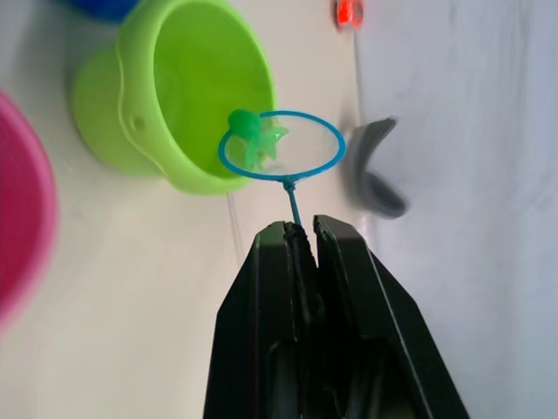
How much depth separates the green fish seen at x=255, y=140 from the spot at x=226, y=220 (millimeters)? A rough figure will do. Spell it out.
One hundred forty-nine millimetres
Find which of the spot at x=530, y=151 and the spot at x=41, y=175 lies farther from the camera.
The spot at x=530, y=151
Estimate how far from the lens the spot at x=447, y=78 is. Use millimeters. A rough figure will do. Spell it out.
Five hundred forty-eight millimetres
